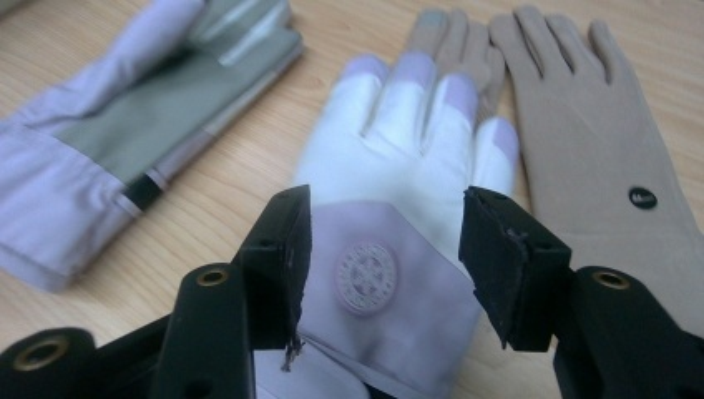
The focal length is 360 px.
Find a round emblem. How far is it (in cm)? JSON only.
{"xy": [367, 278], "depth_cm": 14.6}
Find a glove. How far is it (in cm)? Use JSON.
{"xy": [606, 198], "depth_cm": 19.6}
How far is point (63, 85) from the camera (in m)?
0.21
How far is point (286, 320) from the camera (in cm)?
7.7
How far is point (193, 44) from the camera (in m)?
0.24
